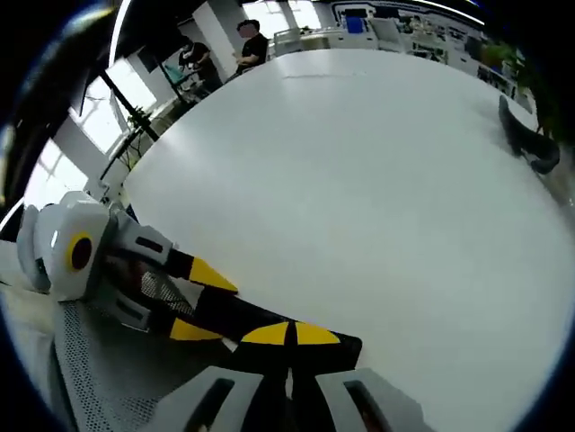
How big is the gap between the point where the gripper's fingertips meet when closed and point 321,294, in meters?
0.028

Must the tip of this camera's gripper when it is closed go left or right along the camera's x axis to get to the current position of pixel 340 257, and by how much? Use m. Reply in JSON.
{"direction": "right", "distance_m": 0.034}

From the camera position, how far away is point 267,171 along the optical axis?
0.795 feet

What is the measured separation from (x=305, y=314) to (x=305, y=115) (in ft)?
1.006

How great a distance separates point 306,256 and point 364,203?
0.254 feet

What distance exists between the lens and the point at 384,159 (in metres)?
0.193

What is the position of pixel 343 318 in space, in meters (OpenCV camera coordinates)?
(0.043, 0.069, 0.135)

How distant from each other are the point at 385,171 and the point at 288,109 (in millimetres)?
245

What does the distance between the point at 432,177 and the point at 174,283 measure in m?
0.331

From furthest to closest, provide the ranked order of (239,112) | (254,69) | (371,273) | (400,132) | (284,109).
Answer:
(254,69) > (239,112) > (284,109) > (400,132) > (371,273)

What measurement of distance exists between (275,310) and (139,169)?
0.700 meters

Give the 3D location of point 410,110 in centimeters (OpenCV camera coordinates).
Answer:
(20.9, -20.9, 22.7)

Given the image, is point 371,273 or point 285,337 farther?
point 371,273

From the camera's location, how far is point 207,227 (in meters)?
0.229

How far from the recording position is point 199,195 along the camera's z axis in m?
0.269

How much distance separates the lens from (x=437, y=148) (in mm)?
177

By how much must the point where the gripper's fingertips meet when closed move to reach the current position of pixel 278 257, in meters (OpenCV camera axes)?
(-0.022, -0.030, 0.051)

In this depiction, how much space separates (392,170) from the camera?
18.4 centimetres

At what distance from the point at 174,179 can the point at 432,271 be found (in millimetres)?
439

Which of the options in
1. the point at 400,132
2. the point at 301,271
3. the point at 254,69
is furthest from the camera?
the point at 254,69

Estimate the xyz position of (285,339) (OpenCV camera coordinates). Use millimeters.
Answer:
(-2, 55, 85)

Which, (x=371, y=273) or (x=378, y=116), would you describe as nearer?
(x=371, y=273)

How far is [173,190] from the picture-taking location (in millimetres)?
310

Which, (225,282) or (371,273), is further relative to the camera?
(225,282)

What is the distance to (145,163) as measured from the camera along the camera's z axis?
0.510m

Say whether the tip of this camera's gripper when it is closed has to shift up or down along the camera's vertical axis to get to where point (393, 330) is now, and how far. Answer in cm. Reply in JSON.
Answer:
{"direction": "down", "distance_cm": 2.2}

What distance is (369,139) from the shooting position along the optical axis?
0.707ft
